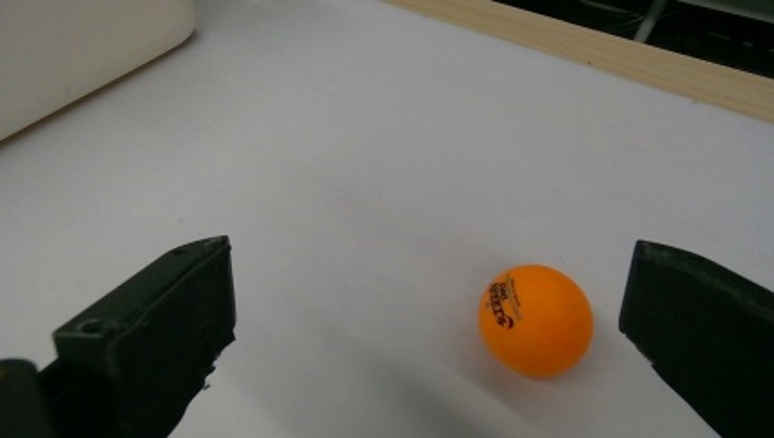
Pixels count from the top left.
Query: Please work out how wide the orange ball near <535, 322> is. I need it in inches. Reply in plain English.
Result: Width-wise, the orange ball near <535, 322> comes in at 1.5in.
